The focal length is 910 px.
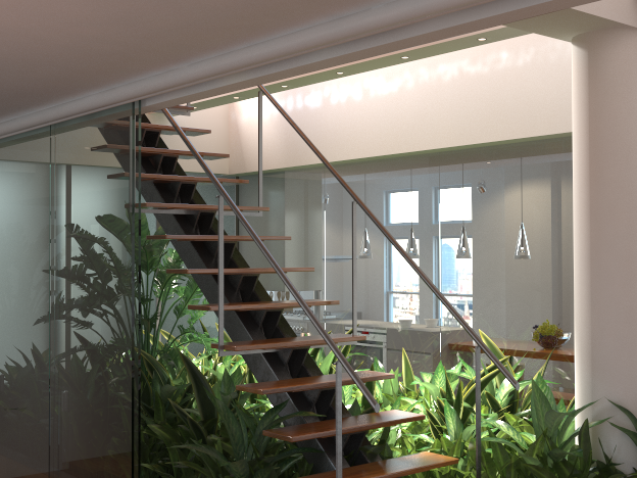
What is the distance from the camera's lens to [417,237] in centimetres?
619

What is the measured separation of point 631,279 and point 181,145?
14.4 ft

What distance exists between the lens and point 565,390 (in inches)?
207

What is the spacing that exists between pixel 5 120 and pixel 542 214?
10.3ft

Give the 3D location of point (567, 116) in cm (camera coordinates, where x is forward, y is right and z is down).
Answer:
(508, 140, -69)

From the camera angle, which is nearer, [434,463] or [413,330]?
[434,463]

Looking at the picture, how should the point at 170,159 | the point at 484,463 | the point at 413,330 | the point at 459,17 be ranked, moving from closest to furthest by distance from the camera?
1. the point at 459,17
2. the point at 484,463
3. the point at 170,159
4. the point at 413,330

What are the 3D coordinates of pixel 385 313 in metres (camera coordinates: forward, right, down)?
(6.43, 0.48, 0.53)

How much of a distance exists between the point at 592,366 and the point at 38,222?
9.82 ft

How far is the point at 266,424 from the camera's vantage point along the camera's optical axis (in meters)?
3.95

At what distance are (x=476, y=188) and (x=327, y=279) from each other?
1612 mm

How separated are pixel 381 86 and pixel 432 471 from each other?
292 cm

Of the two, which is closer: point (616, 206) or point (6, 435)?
point (616, 206)

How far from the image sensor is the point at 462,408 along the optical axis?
4552mm

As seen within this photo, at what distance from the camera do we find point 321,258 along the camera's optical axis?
6986 millimetres

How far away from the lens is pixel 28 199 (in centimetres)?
510

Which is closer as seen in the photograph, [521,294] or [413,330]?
[521,294]

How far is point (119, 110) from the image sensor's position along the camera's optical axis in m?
4.25

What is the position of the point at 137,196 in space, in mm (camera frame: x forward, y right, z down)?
(4190, -835, -196)

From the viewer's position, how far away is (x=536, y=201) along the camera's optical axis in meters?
5.42

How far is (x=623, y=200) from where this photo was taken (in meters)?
3.95

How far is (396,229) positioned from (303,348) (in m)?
2.29

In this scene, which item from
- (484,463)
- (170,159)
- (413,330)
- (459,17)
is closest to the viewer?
(459,17)
